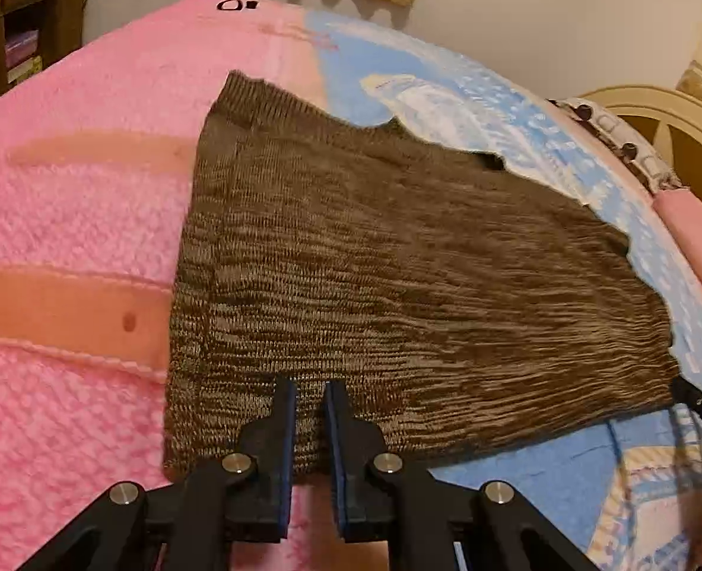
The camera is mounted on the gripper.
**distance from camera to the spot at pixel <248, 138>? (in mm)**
205mm

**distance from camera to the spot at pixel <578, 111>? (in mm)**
1184mm

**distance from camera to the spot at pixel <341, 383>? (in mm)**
111mm

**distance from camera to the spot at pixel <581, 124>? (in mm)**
1156mm

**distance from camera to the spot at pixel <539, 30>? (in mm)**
1547mm

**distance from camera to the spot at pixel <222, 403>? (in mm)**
105mm

